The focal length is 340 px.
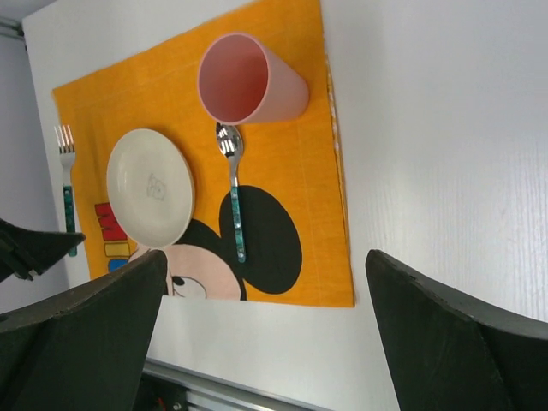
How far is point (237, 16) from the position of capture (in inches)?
17.68

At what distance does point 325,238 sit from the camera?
441 mm

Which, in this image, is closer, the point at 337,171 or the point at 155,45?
the point at 337,171

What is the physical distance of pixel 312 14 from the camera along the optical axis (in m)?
0.403

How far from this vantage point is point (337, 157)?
1.365 ft

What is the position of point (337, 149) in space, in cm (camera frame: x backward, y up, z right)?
(-41.4, 7.3, 7.9)

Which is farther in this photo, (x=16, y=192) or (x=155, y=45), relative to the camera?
(x=16, y=192)

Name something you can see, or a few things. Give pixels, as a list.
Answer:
- fork [66, 184]

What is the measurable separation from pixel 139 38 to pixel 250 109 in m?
0.280

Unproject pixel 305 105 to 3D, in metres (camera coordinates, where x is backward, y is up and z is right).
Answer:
(-0.418, 0.128, 0.039)

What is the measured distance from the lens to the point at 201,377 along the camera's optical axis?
603mm

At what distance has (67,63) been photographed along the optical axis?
635mm

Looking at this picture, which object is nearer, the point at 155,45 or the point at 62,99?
the point at 155,45

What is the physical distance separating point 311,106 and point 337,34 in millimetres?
87

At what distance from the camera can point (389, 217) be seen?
15.77 inches

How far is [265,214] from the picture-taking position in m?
0.477

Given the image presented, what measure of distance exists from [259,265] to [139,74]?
36.8 cm
